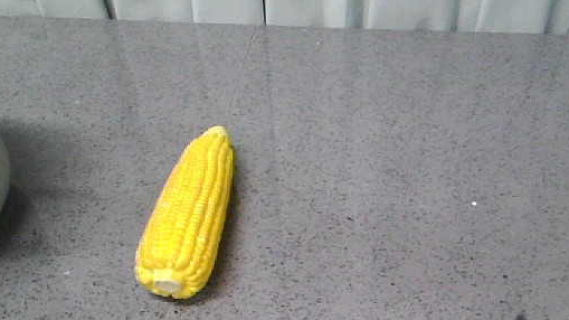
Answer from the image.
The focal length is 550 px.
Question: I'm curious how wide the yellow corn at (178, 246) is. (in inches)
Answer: Maybe 1.9 inches.

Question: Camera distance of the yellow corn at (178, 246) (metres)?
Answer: Close to 0.357 metres.

